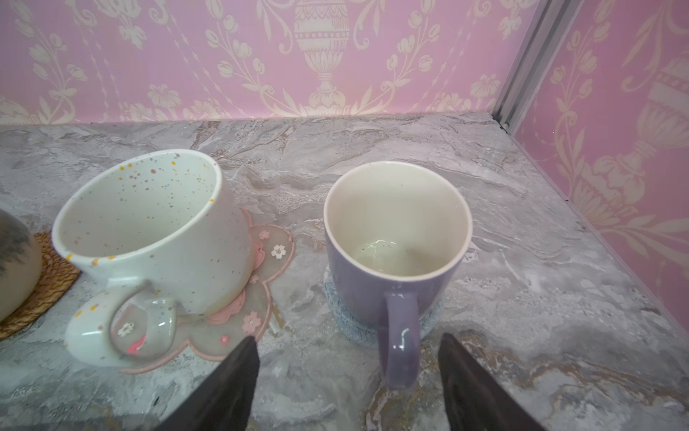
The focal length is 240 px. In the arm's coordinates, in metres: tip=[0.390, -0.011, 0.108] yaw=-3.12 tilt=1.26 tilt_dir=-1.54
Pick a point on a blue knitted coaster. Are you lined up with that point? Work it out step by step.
Blue knitted coaster: at (360, 333)
Spot straight below the gripper: (347, 401)
Error right in the image ≈ 0.010 m
Error up in the image ≈ 0.038 m
Image right, in the arm's axes = (cos(yaw), sin(yaw)) = (cos(-3.12), sin(-3.12)) = (-1.000, -0.022)
Image up, in the arm's axes = (-sin(yaw), cos(yaw)) = (0.022, -1.000)
Move = error right × image right + error up × image up = 0.010 × (-1.000, -0.022) + 0.038 × (0.022, -1.000) = (-0.009, -0.038) m
Target = tip + move = (0.390, -0.011) + (-0.009, -0.038) = (0.381, -0.049) m
Distance to move = √((-0.009)² + (-0.038)²) = 0.039 m
Lined up (within 0.02 m)? 0.039 ≥ 0.02, so no
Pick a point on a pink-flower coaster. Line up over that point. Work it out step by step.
Pink-flower coaster: at (211, 336)
Spot straight below the gripper: (347, 401)
Error right in the image ≈ -0.104 m
Error up in the image ≈ 0.037 m
Image right, in the arm's axes = (cos(yaw), sin(yaw)) = (cos(-3.12), sin(-3.12)) = (-1.000, -0.022)
Image up, in the arm's axes = (-sin(yaw), cos(yaw)) = (0.022, -1.000)
Move = error right × image right + error up × image up = -0.104 × (-1.000, -0.022) + 0.037 × (0.022, -1.000) = (0.105, -0.035) m
Target = tip + move = (0.390, -0.011) + (0.105, -0.035) = (0.495, -0.046) m
Distance to move = √(0.105² + (-0.035)²) = 0.111 m
Lined up before the move (within 0.02 m)? 0.111 ≥ 0.02, so no
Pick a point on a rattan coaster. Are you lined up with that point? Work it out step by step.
Rattan coaster: at (58, 271)
Spot straight below the gripper: (347, 401)
Error right in the image ≈ -0.264 m
Error up in the image ≈ 0.087 m
Image right, in the arm's axes = (cos(yaw), sin(yaw)) = (cos(-3.12), sin(-3.12)) = (-1.000, -0.022)
Image up, in the arm's axes = (-sin(yaw), cos(yaw)) = (0.022, -1.000)
Move = error right × image right + error up × image up = -0.264 × (-1.000, -0.022) + 0.087 × (0.022, -1.000) = (0.266, -0.081) m
Target = tip + move = (0.390, -0.011) + (0.266, -0.081) = (0.656, -0.092) m
Distance to move = √(0.266² + (-0.081)²) = 0.278 m
Lined up (within 0.02 m)? 0.278 ≥ 0.02, so no
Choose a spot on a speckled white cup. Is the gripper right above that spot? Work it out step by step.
Speckled white cup: at (151, 228)
Spot straight below the gripper: (347, 401)
Error right in the image ≈ -0.159 m
Error up in the image ≈ 0.097 m
Image right, in the arm's axes = (cos(yaw), sin(yaw)) = (cos(-3.12), sin(-3.12)) = (-1.000, -0.022)
Image up, in the arm's axes = (-sin(yaw), cos(yaw)) = (0.022, -1.000)
Move = error right × image right + error up × image up = -0.159 × (-1.000, -0.022) + 0.097 × (0.022, -1.000) = (0.161, -0.094) m
Target = tip + move = (0.390, -0.011) + (0.161, -0.094) = (0.551, -0.105) m
Distance to move = √(0.161² + (-0.094)²) = 0.186 m
Lined up (within 0.02 m)? 0.186 ≥ 0.02, so no
